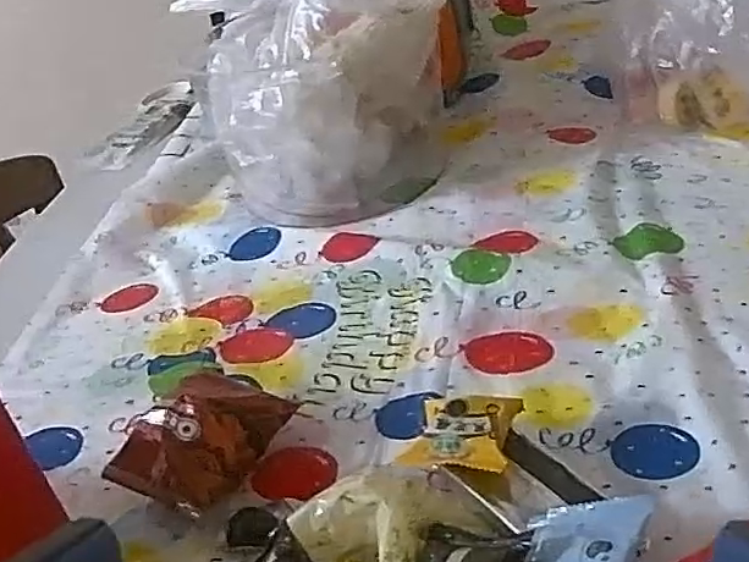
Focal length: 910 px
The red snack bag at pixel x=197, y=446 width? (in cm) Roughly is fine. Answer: 6 cm
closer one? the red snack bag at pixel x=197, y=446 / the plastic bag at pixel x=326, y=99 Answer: the red snack bag
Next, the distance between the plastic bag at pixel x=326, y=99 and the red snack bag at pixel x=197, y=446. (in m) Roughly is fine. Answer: 0.31 m
